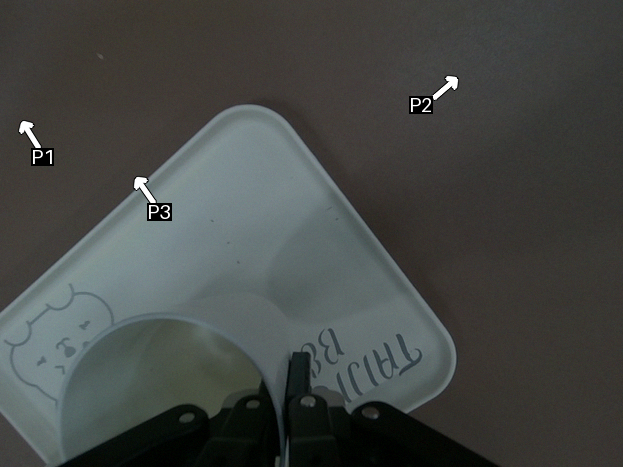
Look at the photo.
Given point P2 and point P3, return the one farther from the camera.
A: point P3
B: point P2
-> A
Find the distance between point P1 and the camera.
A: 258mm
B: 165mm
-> A
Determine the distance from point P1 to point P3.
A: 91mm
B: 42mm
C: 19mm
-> A
